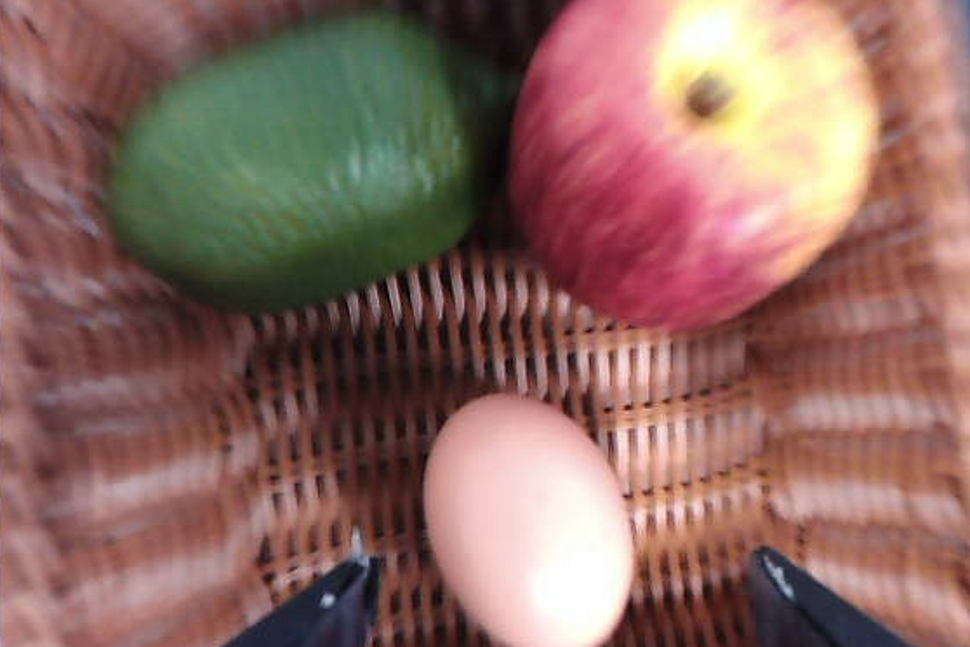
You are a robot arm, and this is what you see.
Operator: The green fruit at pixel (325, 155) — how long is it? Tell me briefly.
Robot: 3.3 inches or so.
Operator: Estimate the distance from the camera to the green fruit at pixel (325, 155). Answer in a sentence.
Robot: The depth is 5.7 inches.
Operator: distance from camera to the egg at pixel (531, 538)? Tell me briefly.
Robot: Depth: 6.4 inches.
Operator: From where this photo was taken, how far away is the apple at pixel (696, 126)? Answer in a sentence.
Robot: I'd say 5.4 inches.
